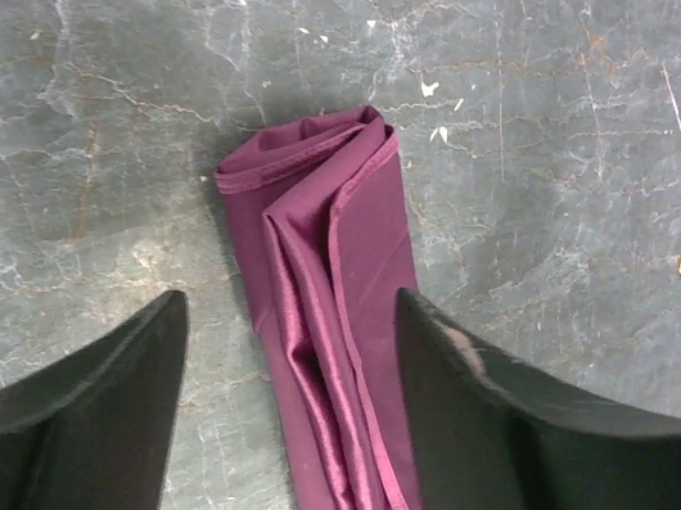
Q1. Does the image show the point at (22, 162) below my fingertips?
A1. No.

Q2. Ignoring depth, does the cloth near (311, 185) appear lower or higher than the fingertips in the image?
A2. In the image, the cloth near (311, 185) appears higher than the fingertips.

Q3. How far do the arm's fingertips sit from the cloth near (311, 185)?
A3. The gap is 6.5 cm.

